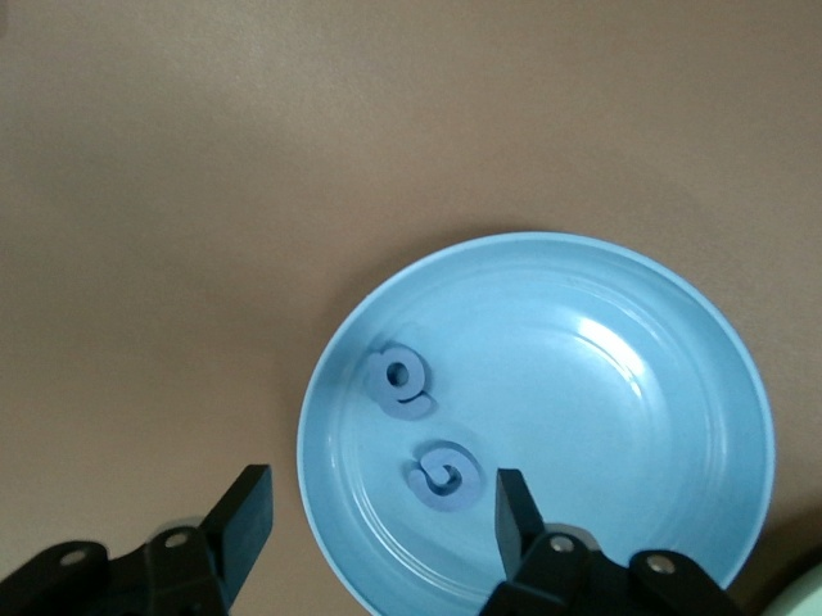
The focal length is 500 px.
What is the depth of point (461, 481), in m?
0.226
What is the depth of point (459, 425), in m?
0.231
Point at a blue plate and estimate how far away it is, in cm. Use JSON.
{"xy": [668, 425], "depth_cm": 22.2}
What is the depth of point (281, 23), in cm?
21.4
